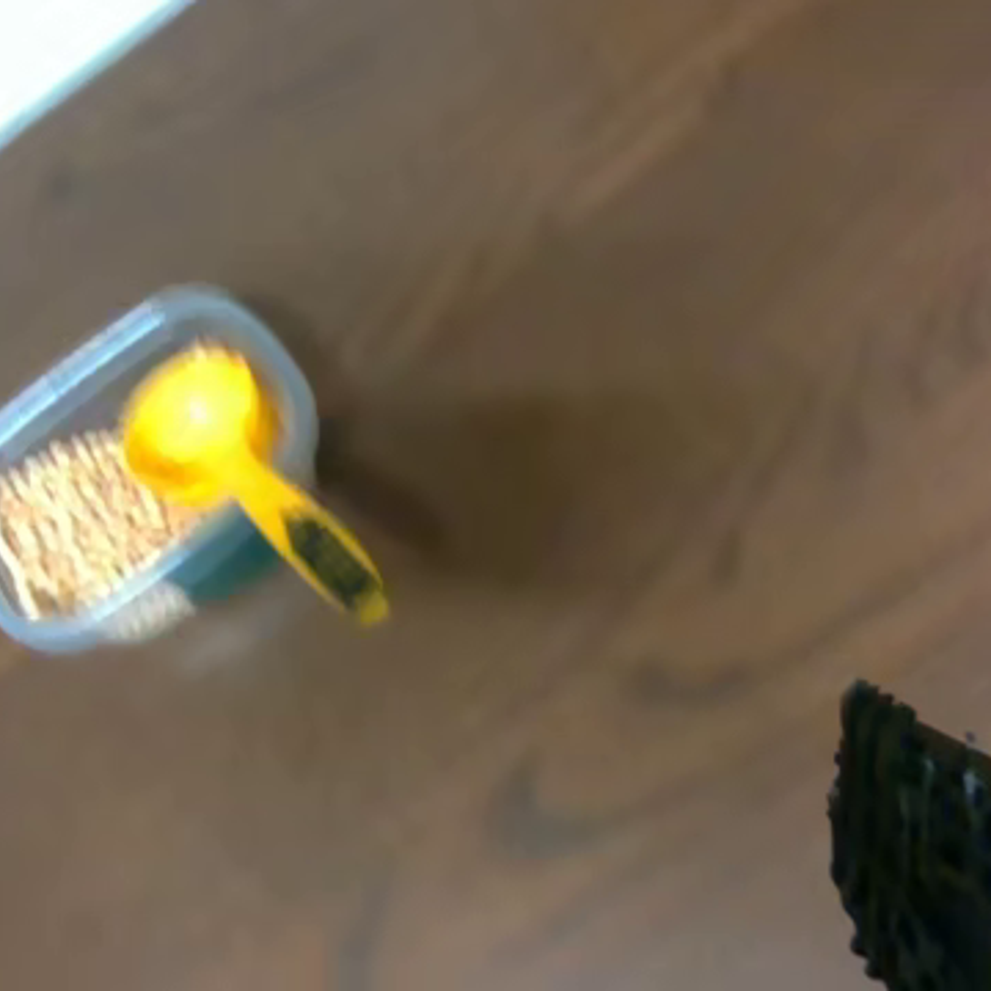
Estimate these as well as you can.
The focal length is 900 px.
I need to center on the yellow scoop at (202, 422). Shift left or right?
Left.
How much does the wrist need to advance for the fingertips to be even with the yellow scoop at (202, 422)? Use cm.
28.8 centimeters.
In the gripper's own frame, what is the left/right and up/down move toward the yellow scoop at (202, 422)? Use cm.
Left 7.1 centimeters, then down 6.1 centimeters.
